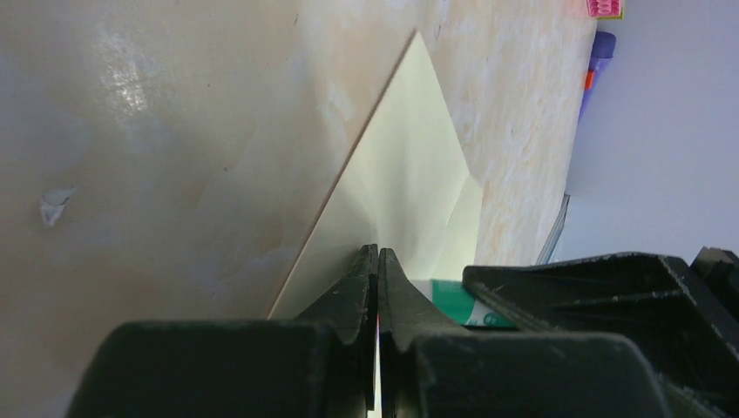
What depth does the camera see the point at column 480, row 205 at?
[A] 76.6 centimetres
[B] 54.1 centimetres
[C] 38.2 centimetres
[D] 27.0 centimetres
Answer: [D]
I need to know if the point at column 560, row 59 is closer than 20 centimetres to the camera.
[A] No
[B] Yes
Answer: [A]
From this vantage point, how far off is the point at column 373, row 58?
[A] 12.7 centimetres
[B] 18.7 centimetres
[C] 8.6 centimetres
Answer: [A]
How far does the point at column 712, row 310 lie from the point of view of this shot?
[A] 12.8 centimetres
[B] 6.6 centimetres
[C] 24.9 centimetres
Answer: [A]
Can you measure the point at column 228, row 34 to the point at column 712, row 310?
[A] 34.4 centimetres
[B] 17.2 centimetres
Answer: [B]
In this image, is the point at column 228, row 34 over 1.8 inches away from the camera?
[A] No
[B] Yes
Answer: [B]
